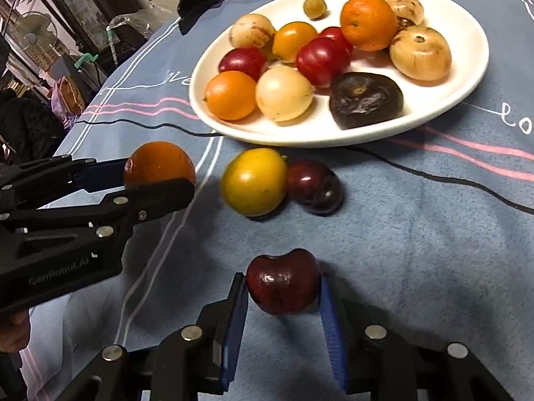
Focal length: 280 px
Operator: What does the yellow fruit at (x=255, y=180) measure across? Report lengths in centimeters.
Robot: Roughly 3.8 cm.
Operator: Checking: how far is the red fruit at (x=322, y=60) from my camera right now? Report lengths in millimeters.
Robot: Somewhere near 164 mm.
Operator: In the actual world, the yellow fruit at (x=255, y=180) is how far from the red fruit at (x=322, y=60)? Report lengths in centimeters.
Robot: About 9.5 cm.
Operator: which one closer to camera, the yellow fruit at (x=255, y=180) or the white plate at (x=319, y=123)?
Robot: The nearer one is the yellow fruit.
